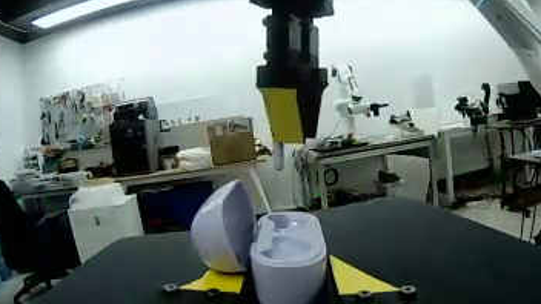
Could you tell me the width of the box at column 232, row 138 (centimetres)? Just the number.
34.7

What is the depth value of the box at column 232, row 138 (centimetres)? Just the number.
247.5

